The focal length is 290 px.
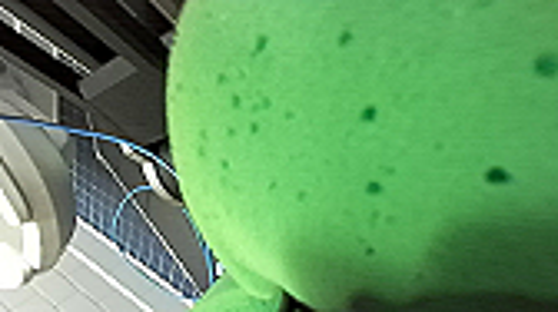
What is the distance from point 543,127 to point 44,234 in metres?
0.65

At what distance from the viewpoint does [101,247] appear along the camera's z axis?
1.07m

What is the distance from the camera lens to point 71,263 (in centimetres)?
98.7

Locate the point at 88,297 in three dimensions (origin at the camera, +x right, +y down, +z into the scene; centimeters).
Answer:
(-58.1, 44.0, 91.4)

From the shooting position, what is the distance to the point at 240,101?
66 millimetres

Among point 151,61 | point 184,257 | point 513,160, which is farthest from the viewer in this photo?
point 184,257

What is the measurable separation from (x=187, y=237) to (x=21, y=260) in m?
0.33

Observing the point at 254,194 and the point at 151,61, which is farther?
the point at 151,61

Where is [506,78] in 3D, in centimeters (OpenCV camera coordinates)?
(3.5, -1.2, 4.3)

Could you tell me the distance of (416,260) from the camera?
2.17 inches

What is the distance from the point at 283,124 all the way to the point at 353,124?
0.050 ft

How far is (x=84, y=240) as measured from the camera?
1.08m

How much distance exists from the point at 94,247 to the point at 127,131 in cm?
100.4

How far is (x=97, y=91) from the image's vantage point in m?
0.23

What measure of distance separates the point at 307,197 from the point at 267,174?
1.1cm

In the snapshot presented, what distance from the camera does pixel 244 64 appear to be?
0.209 feet

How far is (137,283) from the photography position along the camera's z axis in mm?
981

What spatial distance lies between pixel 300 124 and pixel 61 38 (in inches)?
10.10

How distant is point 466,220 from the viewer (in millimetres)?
49

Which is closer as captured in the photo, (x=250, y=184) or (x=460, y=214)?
(x=460, y=214)

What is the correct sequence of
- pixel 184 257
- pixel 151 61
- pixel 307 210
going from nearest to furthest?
pixel 307 210 < pixel 151 61 < pixel 184 257

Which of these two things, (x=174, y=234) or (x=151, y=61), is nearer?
(x=151, y=61)

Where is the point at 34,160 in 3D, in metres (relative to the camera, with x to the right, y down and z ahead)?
(-0.406, 0.004, 0.495)
